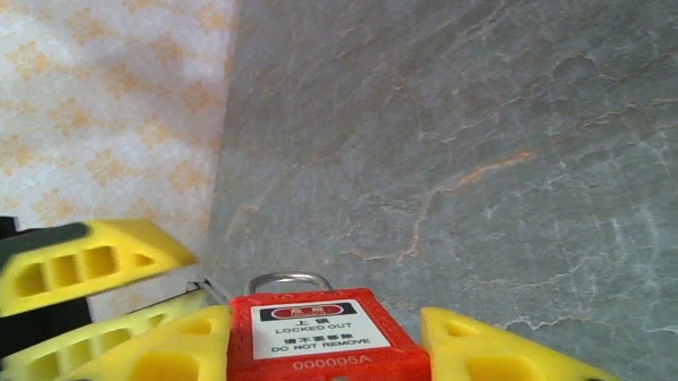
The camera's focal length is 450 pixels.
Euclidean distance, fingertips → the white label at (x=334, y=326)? Roughly 0.6 centimetres
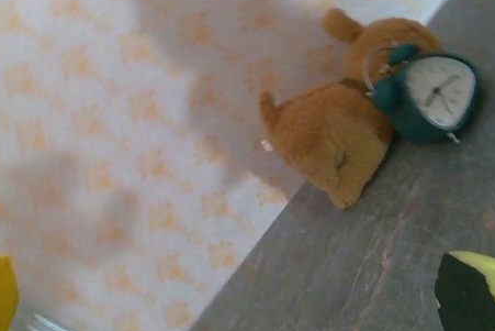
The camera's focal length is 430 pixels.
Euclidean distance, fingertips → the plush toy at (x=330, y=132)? Roughly 43.3 centimetres
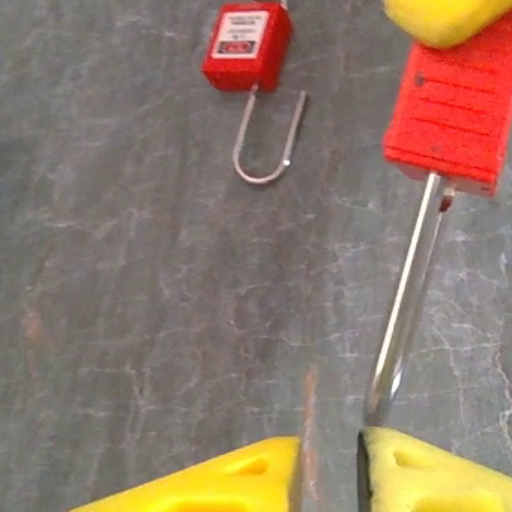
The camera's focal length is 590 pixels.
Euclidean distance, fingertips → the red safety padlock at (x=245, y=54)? Roughly 26.7 centimetres
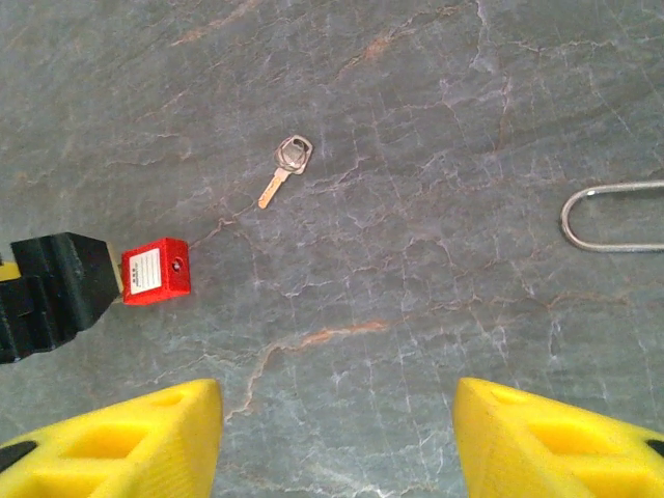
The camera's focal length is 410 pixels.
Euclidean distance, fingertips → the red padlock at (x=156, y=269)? Roughly 21.7 centimetres
